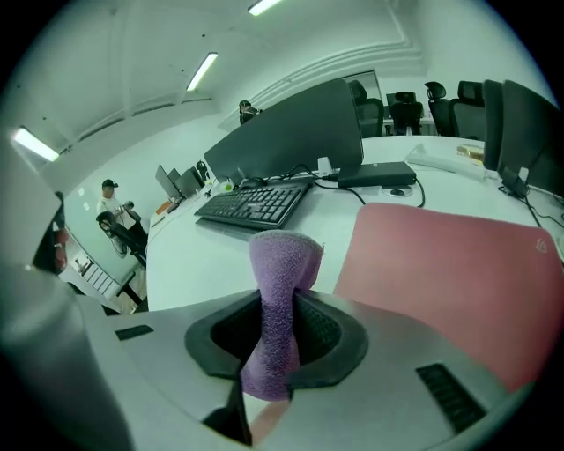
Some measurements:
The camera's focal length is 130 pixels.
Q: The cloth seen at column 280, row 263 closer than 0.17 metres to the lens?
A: yes
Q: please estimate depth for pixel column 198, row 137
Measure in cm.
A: Its depth is about 312.5 centimetres.
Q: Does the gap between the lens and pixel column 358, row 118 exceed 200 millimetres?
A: yes
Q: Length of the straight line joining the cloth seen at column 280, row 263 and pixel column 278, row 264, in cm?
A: My estimate is 0.2 centimetres.
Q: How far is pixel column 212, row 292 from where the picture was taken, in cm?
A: Approximately 19.2 centimetres.
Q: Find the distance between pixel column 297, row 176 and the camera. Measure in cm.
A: 46.2 centimetres or so.
